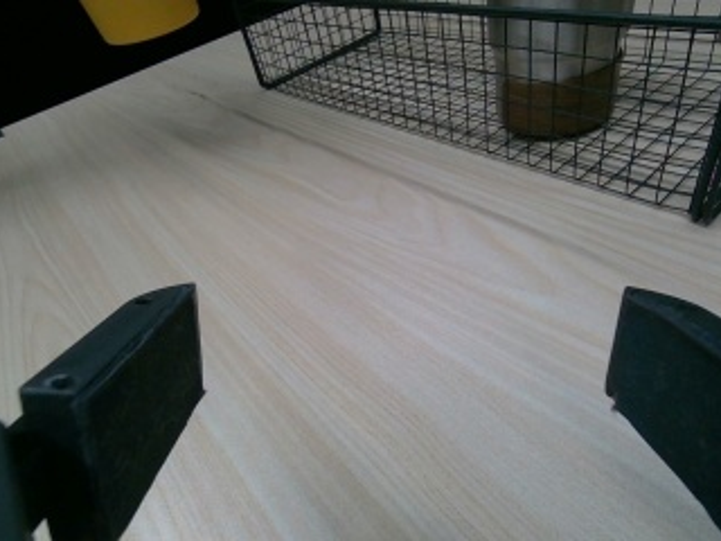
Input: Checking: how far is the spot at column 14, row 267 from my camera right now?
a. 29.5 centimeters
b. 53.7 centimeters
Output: a.
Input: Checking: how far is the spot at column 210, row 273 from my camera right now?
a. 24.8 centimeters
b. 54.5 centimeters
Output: a.
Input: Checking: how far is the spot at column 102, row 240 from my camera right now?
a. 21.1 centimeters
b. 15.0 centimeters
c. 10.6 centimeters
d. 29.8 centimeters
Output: d.
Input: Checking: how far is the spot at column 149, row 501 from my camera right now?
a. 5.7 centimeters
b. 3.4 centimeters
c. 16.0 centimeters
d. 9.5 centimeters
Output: c.
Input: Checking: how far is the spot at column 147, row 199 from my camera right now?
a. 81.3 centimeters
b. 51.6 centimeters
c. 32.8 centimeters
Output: c.
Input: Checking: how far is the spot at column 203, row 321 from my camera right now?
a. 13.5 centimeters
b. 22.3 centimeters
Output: b.
